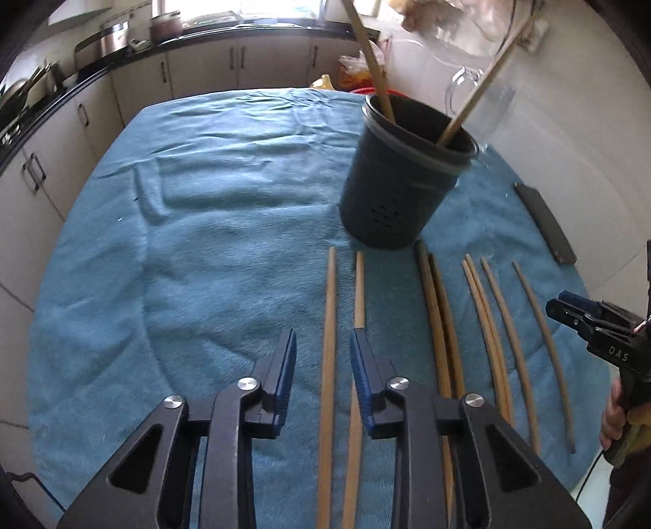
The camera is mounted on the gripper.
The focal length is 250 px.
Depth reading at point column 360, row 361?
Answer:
3.6 inches
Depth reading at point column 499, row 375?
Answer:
5.8 inches
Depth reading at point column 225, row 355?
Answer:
5.4 inches
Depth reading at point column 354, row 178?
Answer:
6.7 inches
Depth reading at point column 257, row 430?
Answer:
2.6 inches
